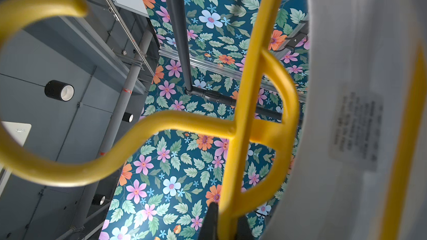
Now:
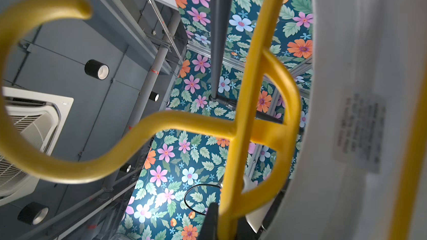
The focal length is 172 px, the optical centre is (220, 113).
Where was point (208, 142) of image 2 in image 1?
[189, 147]
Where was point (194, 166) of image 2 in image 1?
[176, 175]
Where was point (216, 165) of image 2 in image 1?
[199, 171]
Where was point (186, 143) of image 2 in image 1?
[165, 151]
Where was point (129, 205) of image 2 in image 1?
[103, 230]
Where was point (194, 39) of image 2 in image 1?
[165, 43]
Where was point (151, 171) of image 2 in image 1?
[127, 187]
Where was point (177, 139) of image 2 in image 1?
[155, 148]
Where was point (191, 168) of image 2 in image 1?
[173, 178]
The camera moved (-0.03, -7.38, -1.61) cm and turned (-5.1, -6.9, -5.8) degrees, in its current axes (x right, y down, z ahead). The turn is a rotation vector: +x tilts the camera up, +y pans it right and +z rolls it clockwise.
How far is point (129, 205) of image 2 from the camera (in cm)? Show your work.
Match in image 1: (103, 230)
Lens distortion: small, but non-square pixels can throw off triangulation
Depth by eye: about 87.2 cm
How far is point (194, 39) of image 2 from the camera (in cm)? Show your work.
Match in image 1: (165, 43)
Lens distortion: small, but non-square pixels can throw off triangulation
Depth by eye: about 87.7 cm
